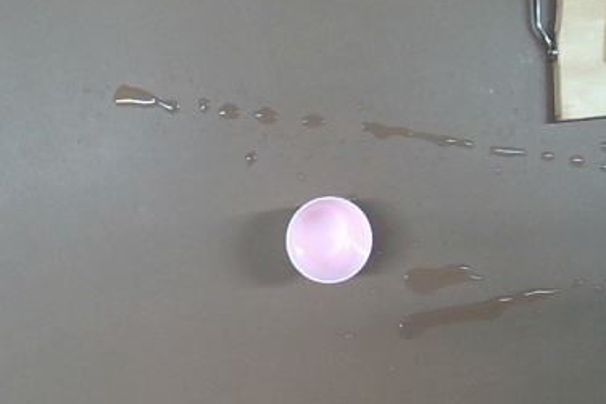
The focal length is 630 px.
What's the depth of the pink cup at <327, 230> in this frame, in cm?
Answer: 59.9 centimeters
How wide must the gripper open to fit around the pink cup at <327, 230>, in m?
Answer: 0.080 meters
